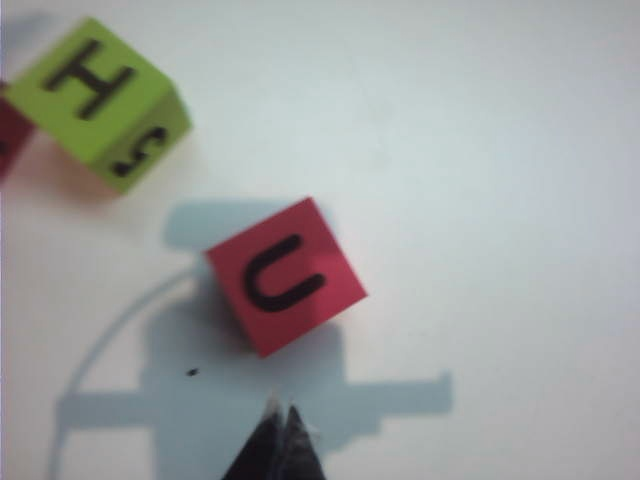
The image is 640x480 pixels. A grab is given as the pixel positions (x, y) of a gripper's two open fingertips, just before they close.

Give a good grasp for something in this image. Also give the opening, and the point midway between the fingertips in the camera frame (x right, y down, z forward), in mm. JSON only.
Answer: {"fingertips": [[214, 320], [350, 244]], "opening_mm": 74, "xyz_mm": [-20, 20, 217]}

